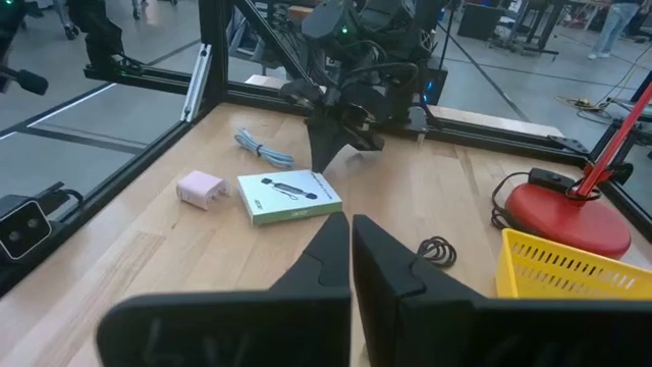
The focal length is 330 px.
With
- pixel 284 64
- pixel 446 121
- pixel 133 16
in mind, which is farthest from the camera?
pixel 133 16

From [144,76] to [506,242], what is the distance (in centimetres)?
71.0

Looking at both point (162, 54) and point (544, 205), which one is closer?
point (544, 205)

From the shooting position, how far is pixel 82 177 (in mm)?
1741

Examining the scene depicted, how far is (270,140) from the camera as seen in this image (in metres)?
0.56

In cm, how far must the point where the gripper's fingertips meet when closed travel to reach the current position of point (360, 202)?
34.8

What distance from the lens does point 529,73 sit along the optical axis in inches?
174.40

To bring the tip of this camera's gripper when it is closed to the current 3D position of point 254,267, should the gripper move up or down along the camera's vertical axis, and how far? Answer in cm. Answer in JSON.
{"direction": "down", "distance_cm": 6.9}

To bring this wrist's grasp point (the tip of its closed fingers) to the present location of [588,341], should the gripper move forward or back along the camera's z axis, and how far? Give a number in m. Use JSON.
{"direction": "back", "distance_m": 0.072}

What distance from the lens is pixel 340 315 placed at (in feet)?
0.12

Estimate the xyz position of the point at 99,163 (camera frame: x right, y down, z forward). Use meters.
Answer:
(-1.277, -0.111, 1.858)

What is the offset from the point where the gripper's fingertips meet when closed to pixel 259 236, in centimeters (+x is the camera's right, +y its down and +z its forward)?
(-8.6, 4.2, 27.1)

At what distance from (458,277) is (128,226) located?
1.217 ft

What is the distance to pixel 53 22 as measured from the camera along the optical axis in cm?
363.8

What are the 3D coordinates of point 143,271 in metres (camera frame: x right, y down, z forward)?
(-0.177, 0.086, 0.320)

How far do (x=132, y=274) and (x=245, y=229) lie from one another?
0.392 ft

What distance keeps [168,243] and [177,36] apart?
12.675 ft

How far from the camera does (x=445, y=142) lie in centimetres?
64.6

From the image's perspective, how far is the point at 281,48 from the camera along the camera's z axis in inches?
23.41

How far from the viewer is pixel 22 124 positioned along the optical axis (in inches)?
82.19

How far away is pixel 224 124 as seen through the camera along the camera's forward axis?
0.59 m

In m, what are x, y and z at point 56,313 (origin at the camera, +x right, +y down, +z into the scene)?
(-0.226, 0.109, 0.276)

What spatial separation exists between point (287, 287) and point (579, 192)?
50.5cm

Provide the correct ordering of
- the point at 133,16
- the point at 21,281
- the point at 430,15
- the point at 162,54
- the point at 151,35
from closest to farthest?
1. the point at 21,281
2. the point at 430,15
3. the point at 162,54
4. the point at 151,35
5. the point at 133,16

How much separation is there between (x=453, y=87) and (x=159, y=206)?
3.70 metres

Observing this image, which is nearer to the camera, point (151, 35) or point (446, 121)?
point (446, 121)
